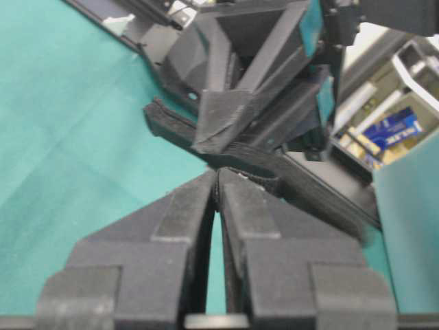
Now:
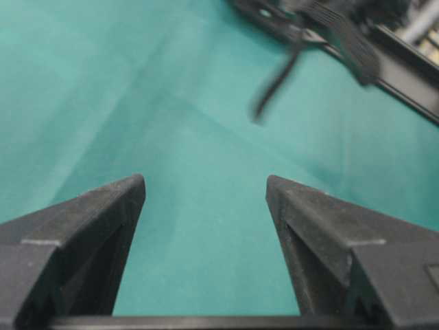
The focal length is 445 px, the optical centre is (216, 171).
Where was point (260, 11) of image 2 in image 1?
[189, 94]
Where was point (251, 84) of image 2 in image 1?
[176, 163]
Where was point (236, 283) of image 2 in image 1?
out of view
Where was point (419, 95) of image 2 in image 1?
[338, 183]
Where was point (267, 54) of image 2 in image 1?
hidden
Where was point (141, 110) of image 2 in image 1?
[55, 183]
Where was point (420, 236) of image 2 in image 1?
on the gripper
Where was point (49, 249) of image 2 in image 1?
on the gripper
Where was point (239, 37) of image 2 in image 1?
hidden
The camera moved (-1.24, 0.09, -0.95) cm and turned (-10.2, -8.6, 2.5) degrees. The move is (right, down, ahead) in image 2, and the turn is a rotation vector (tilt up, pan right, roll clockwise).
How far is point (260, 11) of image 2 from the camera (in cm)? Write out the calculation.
Same point in image 1: (189, 94)
Lens distortion: small
Without the rotation = (189, 94) rotated by (10.2, 8.6, -2.5) degrees = (251, 8)
Disparity in x = 251 − 260 = -9 px, too small to triangulate
Depth ≈ 57.8 cm
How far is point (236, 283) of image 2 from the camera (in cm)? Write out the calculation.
Same point in image 1: out of view, so can't triangulate
Depth ≈ 34.9 cm
